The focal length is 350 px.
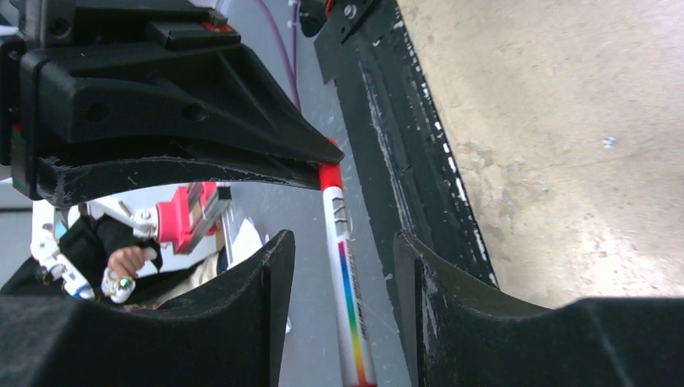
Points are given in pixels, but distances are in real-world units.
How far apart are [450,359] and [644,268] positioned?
17.0 centimetres

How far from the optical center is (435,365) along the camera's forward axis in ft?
0.286

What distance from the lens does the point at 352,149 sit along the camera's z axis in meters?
0.375

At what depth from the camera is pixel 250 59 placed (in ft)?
0.591

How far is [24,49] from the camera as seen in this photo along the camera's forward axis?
106mm

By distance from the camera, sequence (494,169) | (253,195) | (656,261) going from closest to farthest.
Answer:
(656,261) → (494,169) → (253,195)

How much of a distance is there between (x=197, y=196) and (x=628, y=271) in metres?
0.903

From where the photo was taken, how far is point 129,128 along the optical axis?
12.2cm

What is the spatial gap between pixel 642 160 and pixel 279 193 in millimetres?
430

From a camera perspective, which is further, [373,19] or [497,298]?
[373,19]

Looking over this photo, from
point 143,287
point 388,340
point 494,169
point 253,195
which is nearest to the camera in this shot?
point 494,169

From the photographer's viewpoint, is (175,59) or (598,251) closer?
(175,59)

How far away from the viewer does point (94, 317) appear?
37 millimetres

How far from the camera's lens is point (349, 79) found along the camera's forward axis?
38.1 centimetres

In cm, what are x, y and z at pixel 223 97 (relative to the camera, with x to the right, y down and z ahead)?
(-5.9, -4.7, 16.4)

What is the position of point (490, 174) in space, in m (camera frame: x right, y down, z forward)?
(0.102, -0.017, 0.252)

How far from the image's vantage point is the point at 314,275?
0.446 meters

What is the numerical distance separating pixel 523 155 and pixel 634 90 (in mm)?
67

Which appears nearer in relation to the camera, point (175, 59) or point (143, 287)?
point (175, 59)

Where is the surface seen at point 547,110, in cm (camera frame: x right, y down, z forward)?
(12.5, -5.6, 21.9)

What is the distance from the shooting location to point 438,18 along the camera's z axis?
28.8 cm

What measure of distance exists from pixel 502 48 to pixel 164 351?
267mm

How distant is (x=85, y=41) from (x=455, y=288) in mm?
145
